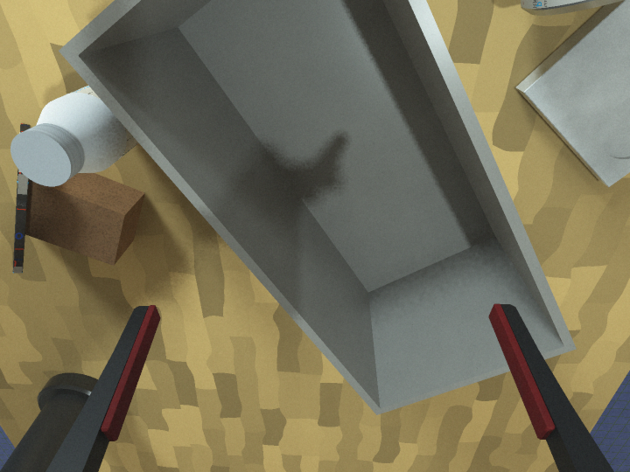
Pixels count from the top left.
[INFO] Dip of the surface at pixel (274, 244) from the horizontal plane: 90 degrees
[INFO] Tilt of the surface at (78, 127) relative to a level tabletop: 68 degrees
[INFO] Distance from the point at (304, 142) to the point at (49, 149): 168 millimetres
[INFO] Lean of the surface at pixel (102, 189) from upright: 0 degrees
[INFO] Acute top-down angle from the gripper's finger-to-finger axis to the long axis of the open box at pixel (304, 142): 58 degrees
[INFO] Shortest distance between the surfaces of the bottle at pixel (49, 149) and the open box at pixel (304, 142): 35 millimetres
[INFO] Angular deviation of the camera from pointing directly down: 32 degrees
